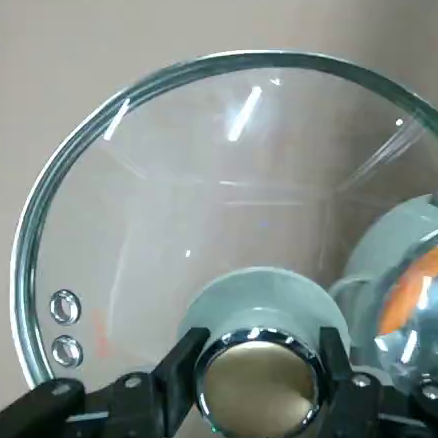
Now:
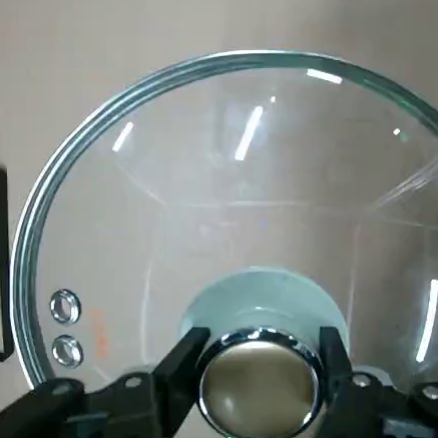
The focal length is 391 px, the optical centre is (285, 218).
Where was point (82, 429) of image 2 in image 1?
on the gripper
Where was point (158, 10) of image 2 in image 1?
[13, 2]
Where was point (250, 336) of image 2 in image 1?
moved
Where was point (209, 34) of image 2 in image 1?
[57, 25]
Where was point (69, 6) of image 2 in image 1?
out of view
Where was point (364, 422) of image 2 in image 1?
on the gripper
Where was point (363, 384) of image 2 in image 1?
on the gripper
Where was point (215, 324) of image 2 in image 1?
moved
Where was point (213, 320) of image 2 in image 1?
moved
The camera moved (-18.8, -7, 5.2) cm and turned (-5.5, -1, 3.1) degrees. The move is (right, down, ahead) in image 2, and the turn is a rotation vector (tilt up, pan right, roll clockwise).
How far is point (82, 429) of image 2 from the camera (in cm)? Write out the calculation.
In image 1: it moves with the camera, so can't triangulate
Depth by eye: about 9.6 cm
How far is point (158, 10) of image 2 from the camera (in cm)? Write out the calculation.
In image 1: (13, 2)
Lens distortion: small
With the camera's turn undone = (13, 2) rotated by (5.5, 1, -3.1) degrees = (-5, -31)
Shift in x = -5 - 158 = -163 px
Pixels from centre = -5 - 285 = -290 px
Depth = (focal length * move right - pixels from centre * move ahead) / shift = (391 * (-18.8) - (-290) * 5.2) / (-163) = (-7350.8 - (-1508)) / (-163) = -5842.8 / (-163) = 35.8 cm
